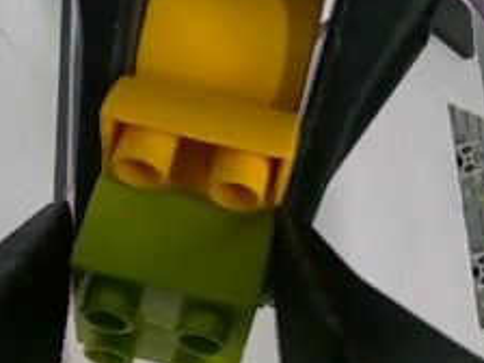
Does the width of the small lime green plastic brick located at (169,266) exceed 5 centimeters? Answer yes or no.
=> No
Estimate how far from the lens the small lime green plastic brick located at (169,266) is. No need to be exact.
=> Around 0.14 meters
